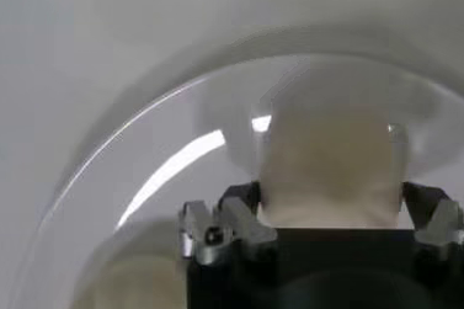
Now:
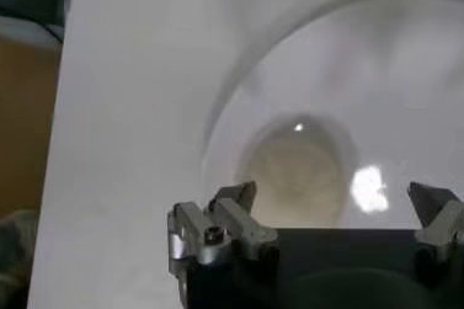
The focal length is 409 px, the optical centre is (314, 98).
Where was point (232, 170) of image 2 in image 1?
[64, 308]
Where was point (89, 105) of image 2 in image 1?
out of view
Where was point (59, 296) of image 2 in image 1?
out of view
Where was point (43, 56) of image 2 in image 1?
out of view
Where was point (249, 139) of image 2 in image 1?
[88, 262]
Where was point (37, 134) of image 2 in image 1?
out of view
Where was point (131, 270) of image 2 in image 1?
out of view
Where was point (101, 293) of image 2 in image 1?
out of view
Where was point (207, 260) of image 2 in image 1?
on the gripper
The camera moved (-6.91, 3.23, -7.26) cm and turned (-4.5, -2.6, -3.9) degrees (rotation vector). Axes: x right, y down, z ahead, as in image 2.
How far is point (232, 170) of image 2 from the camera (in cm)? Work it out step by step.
Match in image 1: (64, 308)
Lens distortion: small
Without the rotation = (64, 308) rotated by (4.5, 2.6, 3.9) degrees = (85, 249)
Shift in x = 85 - 232 = -147 px
Pixels from centre = 85 - 314 = -229 px
Depth = (focal length * move right - pixels from centre * move ahead) / shift = (409 * (-6.91) - (-229) * (-7.26)) / (-147) = (-2826.19 - 1662.54) / (-147) = -4488.73 / (-147) = 30.5 cm
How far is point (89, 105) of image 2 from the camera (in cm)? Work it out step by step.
Match in image 1: out of view, so can't triangulate
Depth by eye ~ 32.1 cm
